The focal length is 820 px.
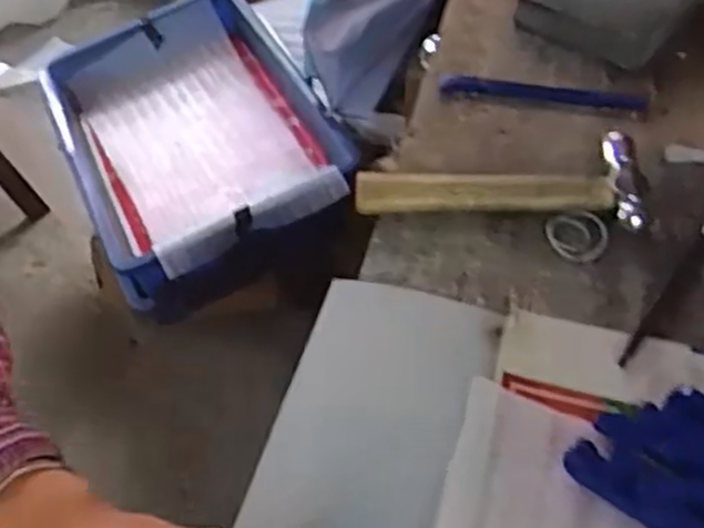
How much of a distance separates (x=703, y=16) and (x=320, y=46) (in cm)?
39.2

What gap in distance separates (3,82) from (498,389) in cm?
134.3

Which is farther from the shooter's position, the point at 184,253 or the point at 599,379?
the point at 184,253

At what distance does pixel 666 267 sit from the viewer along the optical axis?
0.42 metres

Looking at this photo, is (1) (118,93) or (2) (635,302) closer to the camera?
(2) (635,302)

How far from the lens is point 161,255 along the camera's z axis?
2.716 ft

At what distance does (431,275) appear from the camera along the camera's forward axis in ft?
1.41

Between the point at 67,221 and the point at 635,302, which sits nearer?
the point at 635,302

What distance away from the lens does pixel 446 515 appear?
0.33 metres

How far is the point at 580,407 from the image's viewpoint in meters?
0.37

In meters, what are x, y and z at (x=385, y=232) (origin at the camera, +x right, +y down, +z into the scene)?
(0.018, -0.017, 0.443)

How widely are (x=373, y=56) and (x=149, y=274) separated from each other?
1.044ft

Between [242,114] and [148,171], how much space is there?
13.9cm

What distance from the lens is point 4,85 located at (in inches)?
57.29

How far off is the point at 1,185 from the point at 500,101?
0.99m

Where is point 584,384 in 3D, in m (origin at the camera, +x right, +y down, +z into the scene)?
(0.107, 0.055, 0.383)

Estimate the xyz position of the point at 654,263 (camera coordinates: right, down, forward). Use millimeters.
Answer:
(155, 0, 425)

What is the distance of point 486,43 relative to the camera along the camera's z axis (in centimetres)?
54.7

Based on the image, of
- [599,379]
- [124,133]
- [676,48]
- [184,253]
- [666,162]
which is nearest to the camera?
[599,379]

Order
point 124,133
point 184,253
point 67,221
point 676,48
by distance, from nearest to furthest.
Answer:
point 676,48, point 184,253, point 124,133, point 67,221

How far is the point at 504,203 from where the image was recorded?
441mm

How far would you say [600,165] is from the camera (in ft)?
1.52

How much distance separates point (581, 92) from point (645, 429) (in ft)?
0.74
